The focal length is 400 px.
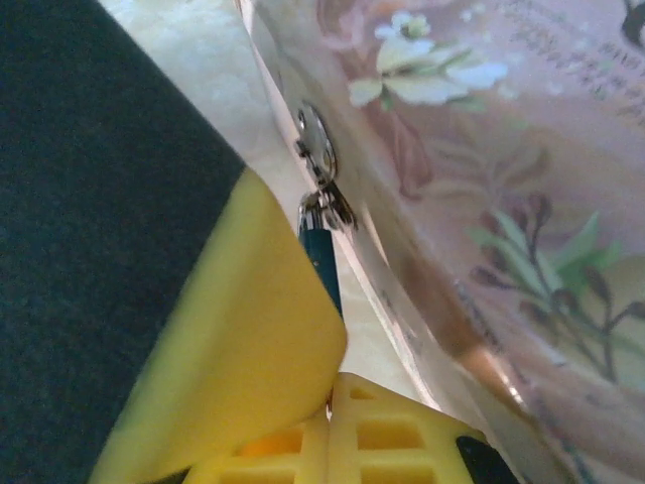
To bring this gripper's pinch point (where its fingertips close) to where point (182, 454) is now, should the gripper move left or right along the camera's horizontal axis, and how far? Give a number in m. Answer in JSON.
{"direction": "left", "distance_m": 0.017}

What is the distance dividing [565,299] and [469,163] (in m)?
0.030

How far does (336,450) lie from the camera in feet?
0.198

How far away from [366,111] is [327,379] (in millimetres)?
54

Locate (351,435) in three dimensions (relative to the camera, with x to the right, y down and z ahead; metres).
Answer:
(0.005, 0.031, 0.065)

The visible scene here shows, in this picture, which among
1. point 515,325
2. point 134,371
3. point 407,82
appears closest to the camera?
point 134,371

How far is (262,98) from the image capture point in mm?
229

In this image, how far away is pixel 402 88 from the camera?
0.082 meters

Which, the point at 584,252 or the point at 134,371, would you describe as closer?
the point at 134,371

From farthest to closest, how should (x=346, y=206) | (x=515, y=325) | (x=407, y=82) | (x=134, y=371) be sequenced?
(x=346, y=206)
(x=407, y=82)
(x=515, y=325)
(x=134, y=371)

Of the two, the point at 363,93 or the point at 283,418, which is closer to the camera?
the point at 283,418

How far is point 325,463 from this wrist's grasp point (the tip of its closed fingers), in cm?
3.5

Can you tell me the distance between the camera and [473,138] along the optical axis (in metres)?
0.077

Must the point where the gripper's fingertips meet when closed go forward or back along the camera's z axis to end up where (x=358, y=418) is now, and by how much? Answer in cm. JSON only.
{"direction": "back", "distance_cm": 2.3}

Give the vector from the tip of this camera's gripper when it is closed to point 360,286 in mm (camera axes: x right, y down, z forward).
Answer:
(14, -20, 61)

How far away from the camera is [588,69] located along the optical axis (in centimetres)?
8.3

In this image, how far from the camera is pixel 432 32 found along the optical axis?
0.090 meters

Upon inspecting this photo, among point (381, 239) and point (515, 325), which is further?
point (381, 239)

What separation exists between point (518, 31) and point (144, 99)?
0.085 metres

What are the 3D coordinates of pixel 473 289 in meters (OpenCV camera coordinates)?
(0.024, 0.007, 0.063)

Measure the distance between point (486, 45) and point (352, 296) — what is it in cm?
9.5

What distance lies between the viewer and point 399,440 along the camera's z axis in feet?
0.232

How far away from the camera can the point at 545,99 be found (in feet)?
0.266

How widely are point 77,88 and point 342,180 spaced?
0.068 meters

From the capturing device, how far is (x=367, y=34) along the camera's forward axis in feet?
0.300

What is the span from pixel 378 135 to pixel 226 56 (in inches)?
8.56

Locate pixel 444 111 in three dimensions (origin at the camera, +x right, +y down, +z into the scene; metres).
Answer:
(0.025, -0.027, 0.080)
